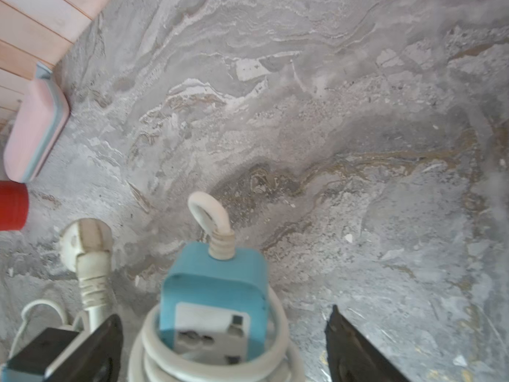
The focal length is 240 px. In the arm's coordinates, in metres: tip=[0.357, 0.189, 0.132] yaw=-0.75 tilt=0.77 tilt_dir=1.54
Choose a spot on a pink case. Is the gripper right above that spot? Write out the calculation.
Pink case: pixel (44, 111)
Spot straight below the gripper: (308, 269)
Gap right in the image ≈ -0.381 m
Gap up in the image ≈ 0.183 m
Image right, in the arm's axes = (cos(yaw), sin(yaw)) = (cos(-0.75), sin(-0.75)) = (0.732, -0.682)
Image up, in the arm's axes = (-sin(yaw), cos(yaw)) = (0.682, 0.732)
Move = gap right × image right + gap up × image up = -0.381 × (0.732, -0.682) + 0.183 × (0.682, 0.732) = (-0.154, 0.394) m
New position = tip + move = (0.357, 0.189) + (-0.154, 0.394) = (0.203, 0.583) m
Length of the move = √((-0.154)² + 0.394²) = 0.423 m
Lined up (within 0.02 m)? 0.423 ≥ 0.02, so no
